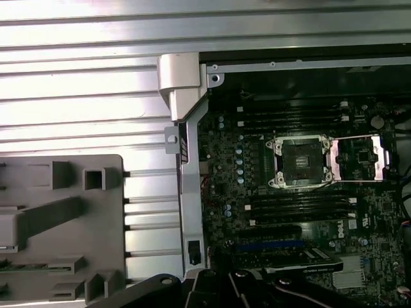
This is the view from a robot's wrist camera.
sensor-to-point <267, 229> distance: 36.0 centimeters
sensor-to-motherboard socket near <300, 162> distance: 36.3 centimeters
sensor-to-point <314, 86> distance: 29.3 centimeters
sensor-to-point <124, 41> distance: 38.3 centimeters
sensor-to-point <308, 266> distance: 29.1 centimeters
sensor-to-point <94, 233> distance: 37.1 centimeters
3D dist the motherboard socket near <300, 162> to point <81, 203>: 32.3 centimeters
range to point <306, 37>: 38.7 centimeters
